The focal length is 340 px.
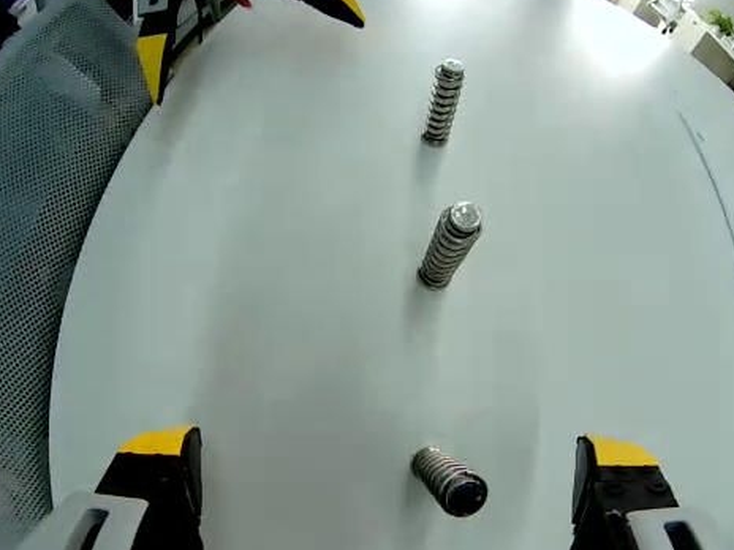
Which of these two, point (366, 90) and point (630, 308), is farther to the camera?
point (366, 90)

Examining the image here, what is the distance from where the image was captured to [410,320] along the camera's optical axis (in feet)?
0.511

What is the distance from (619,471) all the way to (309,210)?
0.573ft

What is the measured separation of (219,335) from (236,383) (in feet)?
0.081

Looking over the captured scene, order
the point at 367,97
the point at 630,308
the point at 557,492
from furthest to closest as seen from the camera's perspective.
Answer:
the point at 367,97 → the point at 630,308 → the point at 557,492

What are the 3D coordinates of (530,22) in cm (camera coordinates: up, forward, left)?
(30.5, 28.3, -19.3)

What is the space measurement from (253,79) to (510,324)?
0.245 meters

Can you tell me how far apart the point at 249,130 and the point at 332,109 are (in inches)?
2.25

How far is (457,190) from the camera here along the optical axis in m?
0.182

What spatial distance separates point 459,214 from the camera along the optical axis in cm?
11.3

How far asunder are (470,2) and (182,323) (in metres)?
0.437

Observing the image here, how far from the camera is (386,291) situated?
16.0 centimetres

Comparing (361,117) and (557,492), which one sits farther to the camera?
(361,117)

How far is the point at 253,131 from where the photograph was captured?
0.643ft

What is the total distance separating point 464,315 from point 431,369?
3.1 centimetres

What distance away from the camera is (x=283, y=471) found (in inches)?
5.08

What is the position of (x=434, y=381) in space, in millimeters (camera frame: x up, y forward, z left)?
(-49, 146, -30)

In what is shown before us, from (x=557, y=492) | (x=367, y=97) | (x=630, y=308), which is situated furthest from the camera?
(x=367, y=97)

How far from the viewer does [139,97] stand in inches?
8.82

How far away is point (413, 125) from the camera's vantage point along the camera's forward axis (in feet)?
0.657

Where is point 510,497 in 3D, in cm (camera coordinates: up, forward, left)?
(-10.7, 12.5, -6.8)

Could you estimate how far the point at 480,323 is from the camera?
0.156 metres
